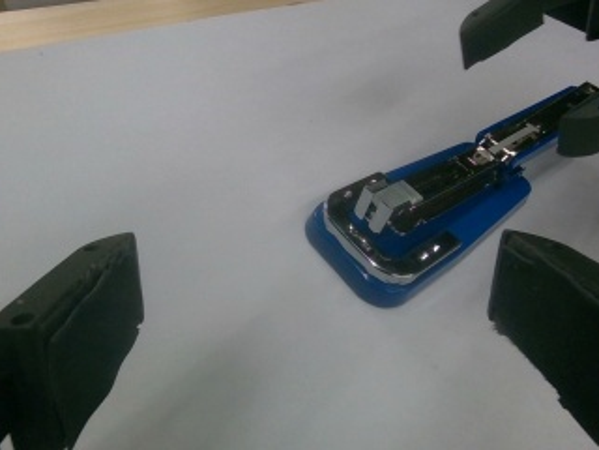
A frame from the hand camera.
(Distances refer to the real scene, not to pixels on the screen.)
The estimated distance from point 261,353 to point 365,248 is 60 mm.
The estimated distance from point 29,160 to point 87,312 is 158 mm.
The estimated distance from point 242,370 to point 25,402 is 92 mm.
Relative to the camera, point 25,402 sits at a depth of 60 mm.
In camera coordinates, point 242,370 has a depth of 145 mm.
